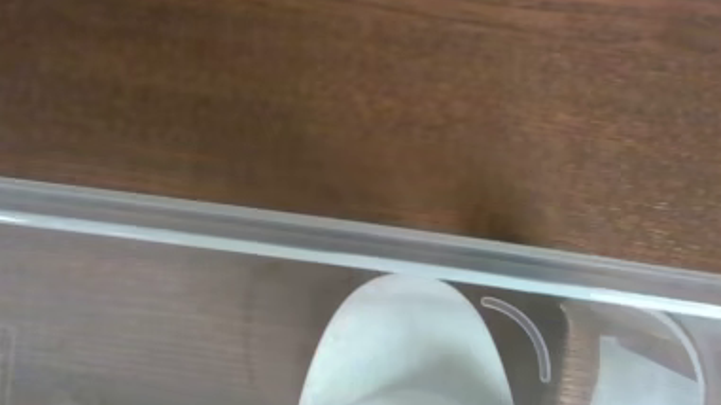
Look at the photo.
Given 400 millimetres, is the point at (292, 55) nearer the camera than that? yes
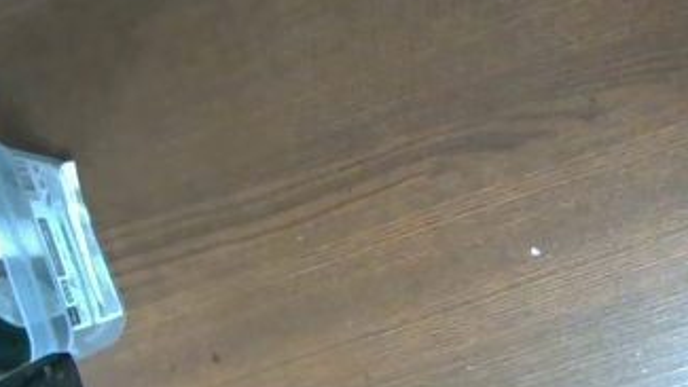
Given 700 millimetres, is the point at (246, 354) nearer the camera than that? yes
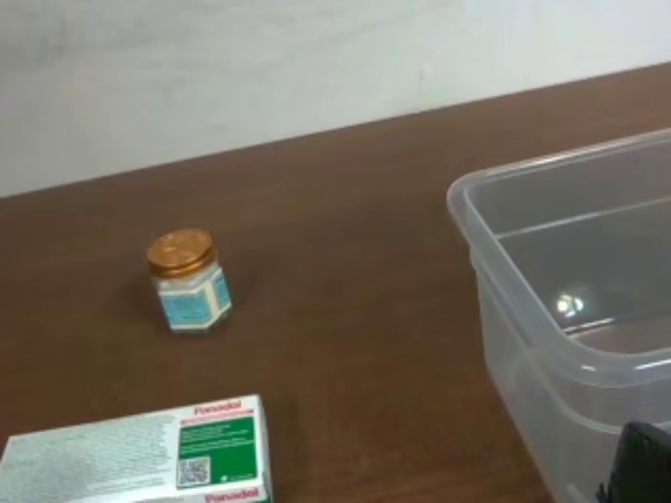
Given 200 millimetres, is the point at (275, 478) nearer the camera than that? no
